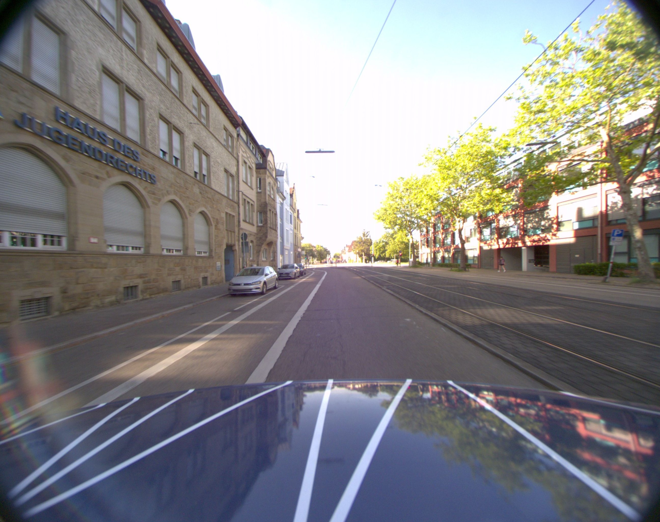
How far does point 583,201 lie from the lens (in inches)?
755

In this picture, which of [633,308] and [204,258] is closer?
[633,308]

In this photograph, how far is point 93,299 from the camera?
7.79 metres

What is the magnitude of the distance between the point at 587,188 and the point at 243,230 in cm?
2557

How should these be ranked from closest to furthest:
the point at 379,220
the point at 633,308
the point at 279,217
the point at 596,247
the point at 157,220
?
the point at 633,308
the point at 157,220
the point at 596,247
the point at 279,217
the point at 379,220

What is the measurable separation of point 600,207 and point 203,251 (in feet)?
95.8

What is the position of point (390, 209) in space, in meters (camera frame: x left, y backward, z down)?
(-10.19, -40.14, -9.31)

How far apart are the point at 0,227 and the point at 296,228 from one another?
42.7 metres

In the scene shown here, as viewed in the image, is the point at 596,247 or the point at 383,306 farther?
the point at 596,247

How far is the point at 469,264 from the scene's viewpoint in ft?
110

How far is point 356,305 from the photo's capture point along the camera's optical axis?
8395mm

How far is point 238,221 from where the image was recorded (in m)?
19.7

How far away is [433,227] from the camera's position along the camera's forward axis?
47618 mm

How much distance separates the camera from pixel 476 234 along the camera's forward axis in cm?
3498

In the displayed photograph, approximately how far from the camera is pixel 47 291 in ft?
21.5

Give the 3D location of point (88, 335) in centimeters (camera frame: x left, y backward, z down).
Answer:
(597, -569, 177)

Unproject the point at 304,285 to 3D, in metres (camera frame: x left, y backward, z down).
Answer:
(1.92, -16.62, 1.55)

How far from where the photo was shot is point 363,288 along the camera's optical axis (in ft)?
42.7

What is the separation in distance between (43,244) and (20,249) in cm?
193

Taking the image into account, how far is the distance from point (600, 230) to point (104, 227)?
99.9 ft

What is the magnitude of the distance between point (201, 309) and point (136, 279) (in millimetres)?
3219

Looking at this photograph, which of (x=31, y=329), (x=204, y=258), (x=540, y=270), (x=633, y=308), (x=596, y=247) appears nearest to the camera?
(x=31, y=329)

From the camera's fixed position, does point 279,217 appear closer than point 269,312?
No
